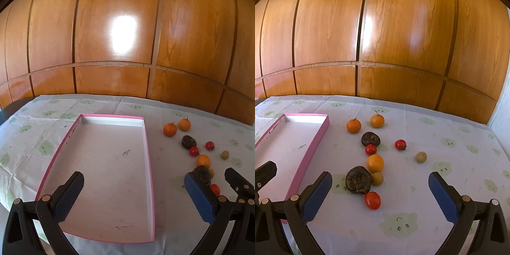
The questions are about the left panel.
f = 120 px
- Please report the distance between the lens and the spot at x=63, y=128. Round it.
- 33 cm
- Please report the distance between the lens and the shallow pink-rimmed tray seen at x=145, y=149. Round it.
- 25 cm
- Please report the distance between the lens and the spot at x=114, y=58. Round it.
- 47 cm
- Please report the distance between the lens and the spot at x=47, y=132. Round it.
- 31 cm
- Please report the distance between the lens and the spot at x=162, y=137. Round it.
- 33 cm
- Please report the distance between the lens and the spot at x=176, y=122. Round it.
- 40 cm
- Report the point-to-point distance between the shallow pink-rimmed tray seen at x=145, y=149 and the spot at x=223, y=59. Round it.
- 56 cm
